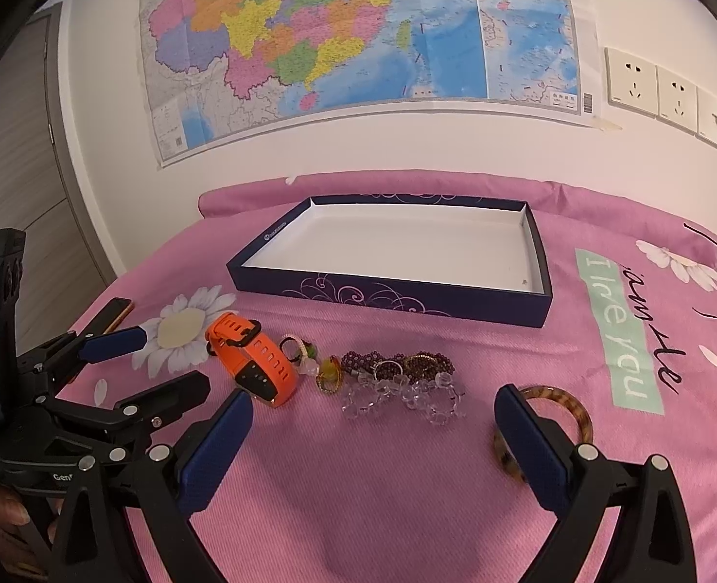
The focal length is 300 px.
(1) what's the real distance the spot at pixel 457,310 to the spot at pixel 476,235
Report lengths in cm. Answer in a sentence.
Solution: The distance is about 13.9cm.
(2) Need the farther of the spot at pixel 291,462 and the spot at pixel 565,192 from the camera. Answer in a sentence.
Solution: The spot at pixel 565,192 is the farther one.
(3) Is it the case that the spot at pixel 391,504 is closer to the camera than the spot at pixel 256,456?
Solution: Yes
(4) quick q: the spot at pixel 457,310 farther from cam than the spot at pixel 247,323?
Solution: Yes
(5) Give the depth of the spot at pixel 476,235 relative to the camera. Report lengths in cm. Answer in a sentence.
Solution: It's about 31.3cm away.
(6) What's the straight distance from the spot at pixel 291,462 over to the spot at pixel 565,192 (cm)? Tell me briefly.
Solution: Straight line: 43.7cm.
